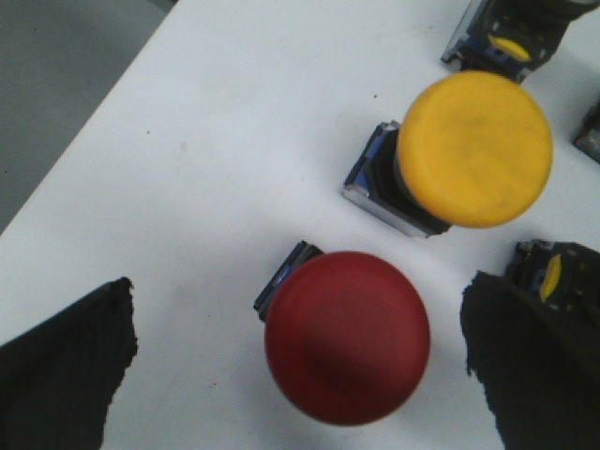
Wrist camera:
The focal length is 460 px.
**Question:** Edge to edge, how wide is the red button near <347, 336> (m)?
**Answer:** 0.038

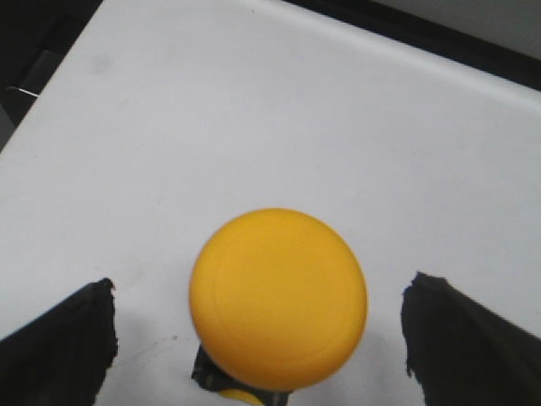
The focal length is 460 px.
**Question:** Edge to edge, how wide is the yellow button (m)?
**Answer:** 0.038

